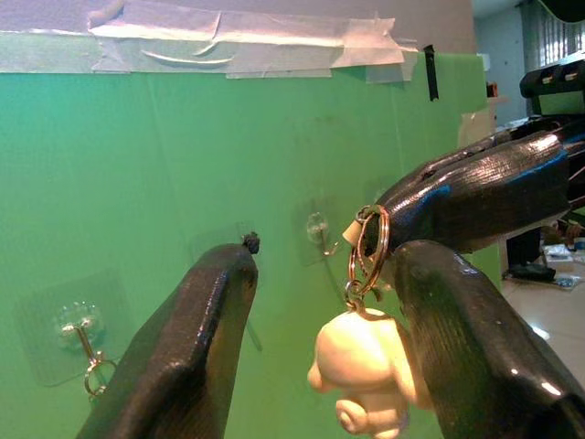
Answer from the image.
The estimated depth of the cream figurine charm located at (366, 275) from the camera is 0.107 metres.
The spot at (168, 272) has a depth from the camera of 0.248 metres.
Relative to the camera, the spot at (543, 136) sits at a depth of 0.110 metres.
